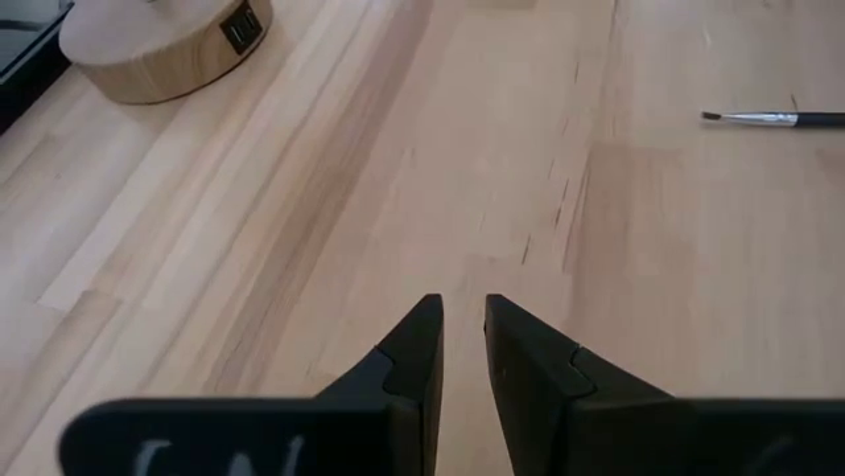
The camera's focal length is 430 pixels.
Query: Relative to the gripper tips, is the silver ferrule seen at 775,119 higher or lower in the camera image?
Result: The silver ferrule seen at 775,119 is higher in the camera image.
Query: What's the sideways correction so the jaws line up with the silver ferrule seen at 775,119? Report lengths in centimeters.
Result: Around 15.3 cm right.
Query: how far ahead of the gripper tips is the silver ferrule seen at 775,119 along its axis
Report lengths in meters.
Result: Still 0.109 m.
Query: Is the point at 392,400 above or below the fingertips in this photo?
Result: The point at 392,400 appears below the fingertips in the photo.
